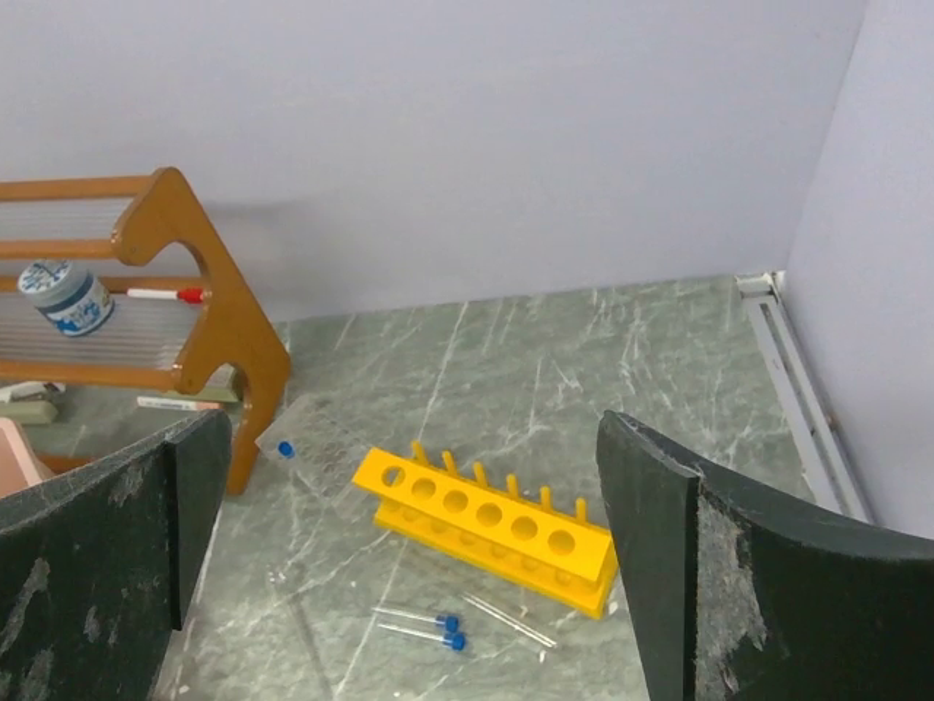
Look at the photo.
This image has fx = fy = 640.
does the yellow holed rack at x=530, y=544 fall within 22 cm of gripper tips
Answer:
Nope
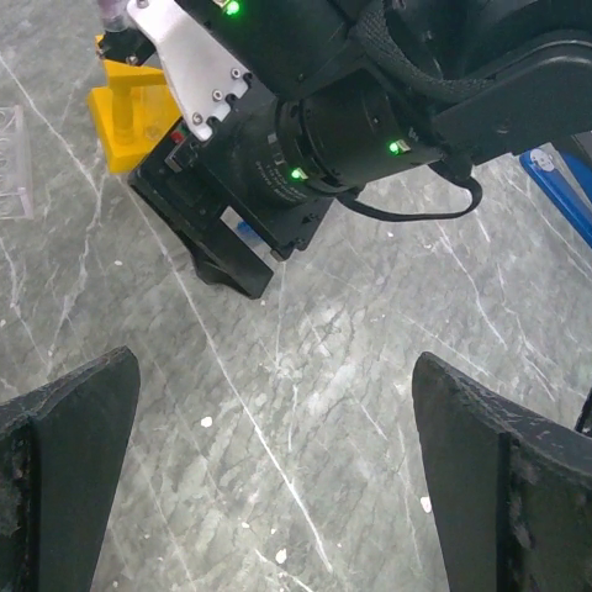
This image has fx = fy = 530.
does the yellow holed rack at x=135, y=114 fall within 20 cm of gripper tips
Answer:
Nope
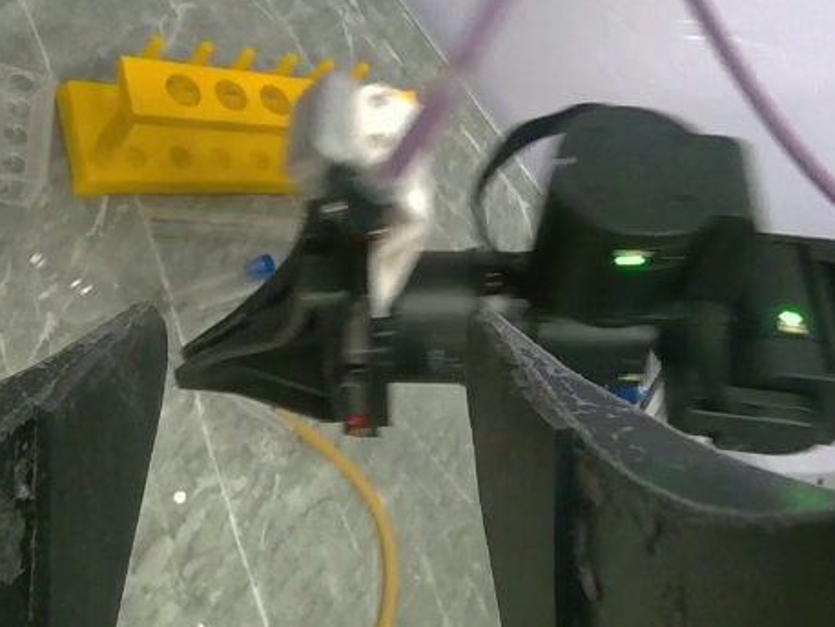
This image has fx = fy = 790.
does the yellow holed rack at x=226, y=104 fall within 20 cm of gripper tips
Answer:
Nope
